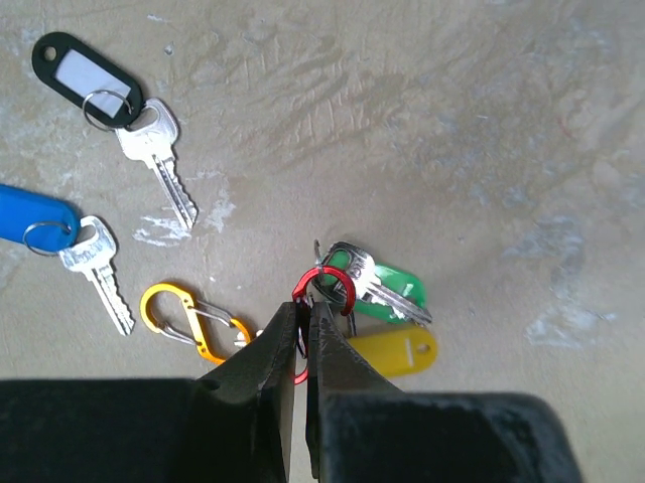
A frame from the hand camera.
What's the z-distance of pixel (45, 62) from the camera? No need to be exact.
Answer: Approx. 155mm.
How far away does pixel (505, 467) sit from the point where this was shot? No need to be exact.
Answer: Approx. 28mm.
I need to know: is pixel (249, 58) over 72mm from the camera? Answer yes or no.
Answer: Yes.
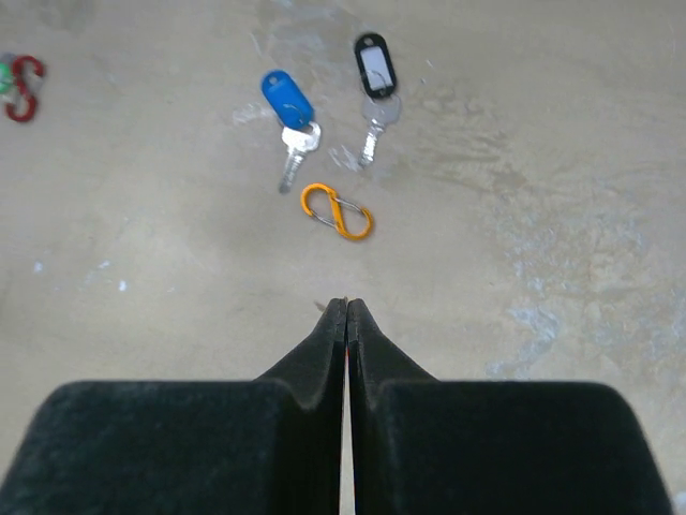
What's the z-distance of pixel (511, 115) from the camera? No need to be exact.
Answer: Approx. 268mm.
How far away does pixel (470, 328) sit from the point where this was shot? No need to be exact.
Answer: Approx. 262mm.
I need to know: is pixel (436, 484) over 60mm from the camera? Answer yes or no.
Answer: No.
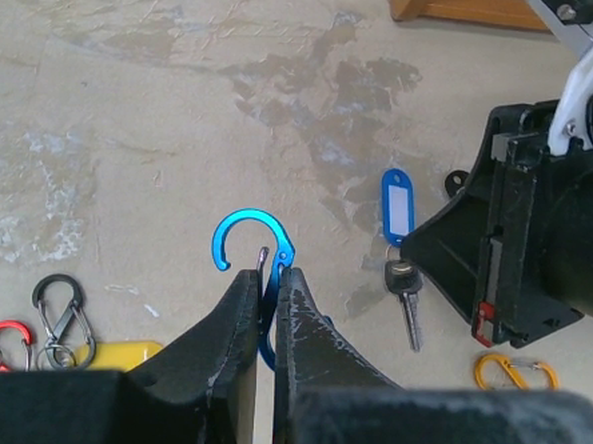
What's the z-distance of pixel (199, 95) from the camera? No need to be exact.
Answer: Approx. 312mm.
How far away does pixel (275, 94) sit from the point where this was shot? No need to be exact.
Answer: Approx. 322mm.
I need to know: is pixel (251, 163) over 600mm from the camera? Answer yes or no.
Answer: No.
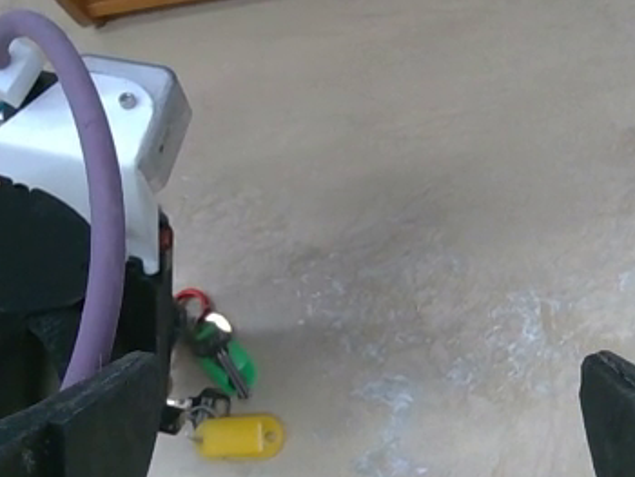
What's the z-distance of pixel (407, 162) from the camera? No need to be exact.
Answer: Approx. 405mm.
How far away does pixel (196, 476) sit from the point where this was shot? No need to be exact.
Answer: Approx. 376mm.
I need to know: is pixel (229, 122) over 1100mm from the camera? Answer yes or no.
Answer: No.
